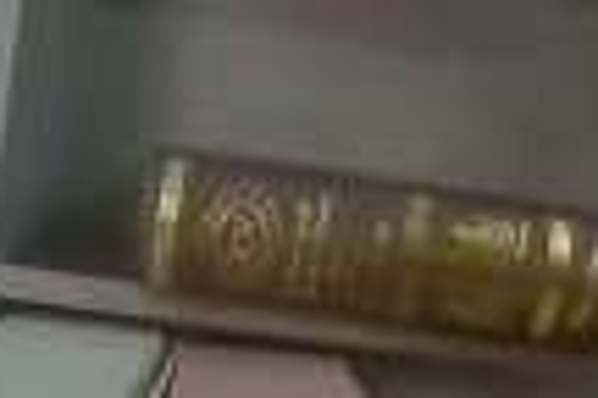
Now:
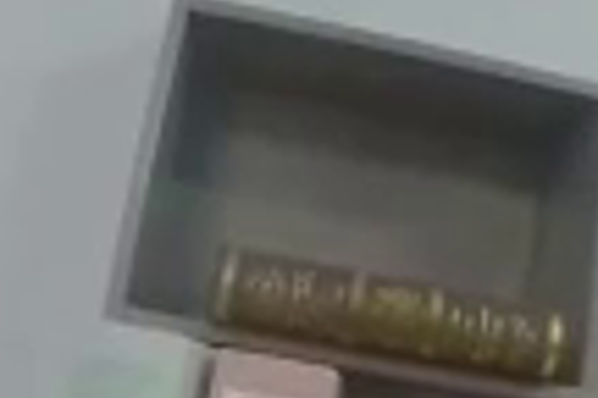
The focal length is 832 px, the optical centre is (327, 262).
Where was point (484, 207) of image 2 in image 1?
[595, 30]
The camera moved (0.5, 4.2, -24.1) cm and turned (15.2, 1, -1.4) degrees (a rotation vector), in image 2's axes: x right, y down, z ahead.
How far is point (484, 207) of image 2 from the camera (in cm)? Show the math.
In image 1: (595, 30)
Lens distortion: too large to triangulate
Estimated depth ≈ 68.0 cm
